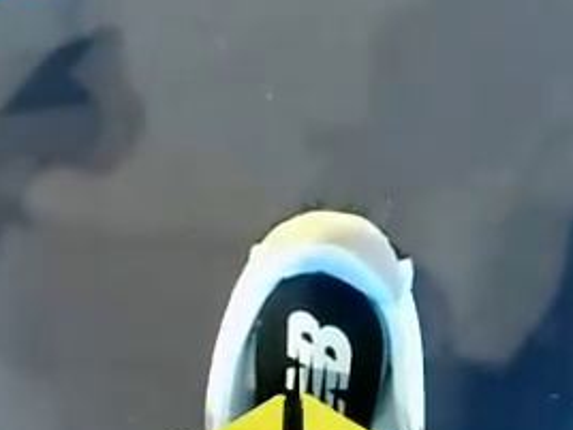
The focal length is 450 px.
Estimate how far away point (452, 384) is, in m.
0.248
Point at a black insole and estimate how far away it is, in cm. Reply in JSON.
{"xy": [319, 332], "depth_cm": 17.9}
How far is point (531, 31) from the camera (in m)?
0.277
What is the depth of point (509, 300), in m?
0.252
